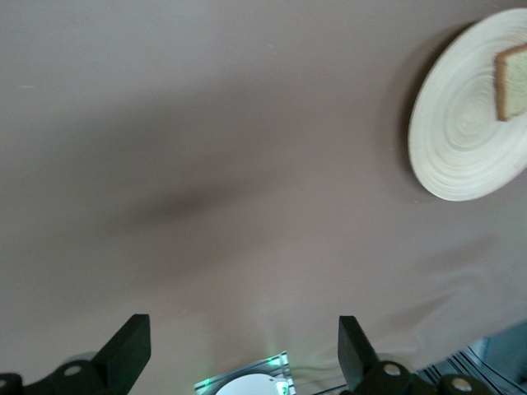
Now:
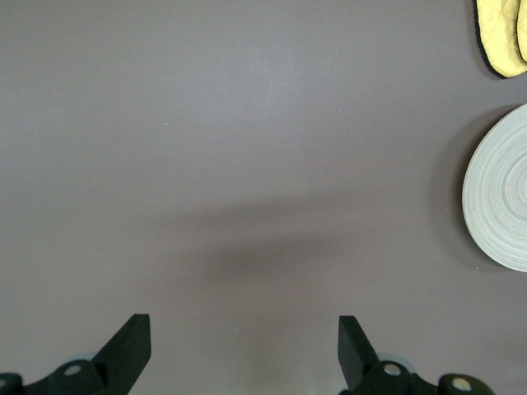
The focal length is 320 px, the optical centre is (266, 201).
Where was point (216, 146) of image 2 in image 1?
[116, 112]
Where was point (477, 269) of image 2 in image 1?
[416, 202]
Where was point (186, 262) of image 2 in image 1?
[110, 258]
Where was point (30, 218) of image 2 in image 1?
out of view
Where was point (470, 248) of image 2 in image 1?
[411, 185]
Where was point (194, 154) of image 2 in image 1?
[86, 126]
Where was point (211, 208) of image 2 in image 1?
[126, 192]
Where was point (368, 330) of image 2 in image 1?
[320, 278]
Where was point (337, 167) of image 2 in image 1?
[275, 119]
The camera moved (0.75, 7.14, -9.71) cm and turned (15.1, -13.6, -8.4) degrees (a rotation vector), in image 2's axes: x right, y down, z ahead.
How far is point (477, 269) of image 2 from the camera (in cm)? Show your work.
Match in image 1: (416, 202)
Lens distortion: small
Corrected for the turn = (416, 202) rotated by (-15.1, 13.6, 8.4) degrees = (525, 330)
Disparity in y = 330 − 269 = 61 px
Pixels from centre = 330 − 201 = 129 px
Depth = (focal length × move down − pixels from centre × move ahead) / disparity = (320 × 7.14 − 129 × (-9.71)) / 61 = (2284.8 − (-1252.59)) / 61 = 3537.39 / 61 = 58.0 cm
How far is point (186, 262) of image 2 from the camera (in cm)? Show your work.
Match in image 1: (110, 258)
Lens distortion: small
Corrected for the turn = (110, 258) rotated by (-15.1, 13.6, 8.4) degrees = (176, 324)
Disparity in y = 324 − 262 = 62 px
Pixels from centre = 324 − 201 = 123 px
Depth = (focal length × move down − pixels from centre × move ahead) / disparity = (320 × 7.14 − 123 × (-9.71)) / 62 = (2284.8 − (-1194.33)) / 62 = 3479.13 / 62 = 56.1 cm
